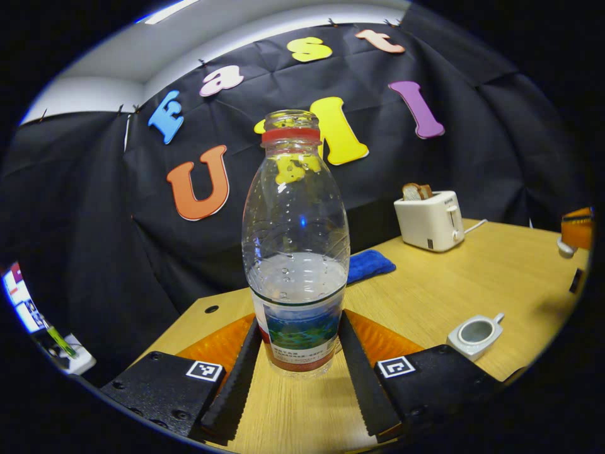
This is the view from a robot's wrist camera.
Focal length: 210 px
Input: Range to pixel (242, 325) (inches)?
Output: 4.6
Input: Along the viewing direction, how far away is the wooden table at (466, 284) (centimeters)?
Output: 27.6
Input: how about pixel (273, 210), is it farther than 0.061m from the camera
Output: Yes.
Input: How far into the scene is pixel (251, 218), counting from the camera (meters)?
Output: 0.100
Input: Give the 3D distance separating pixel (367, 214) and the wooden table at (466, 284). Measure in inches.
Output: 16.6
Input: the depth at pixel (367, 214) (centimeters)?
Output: 65.1
